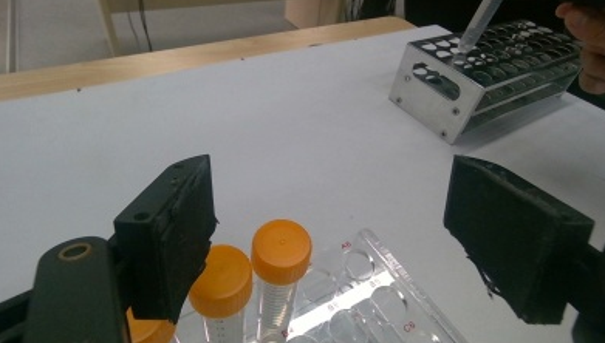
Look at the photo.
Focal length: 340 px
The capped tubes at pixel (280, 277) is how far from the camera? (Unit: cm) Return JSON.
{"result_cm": 11}

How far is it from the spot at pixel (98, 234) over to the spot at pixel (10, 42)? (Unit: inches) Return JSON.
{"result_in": 85}

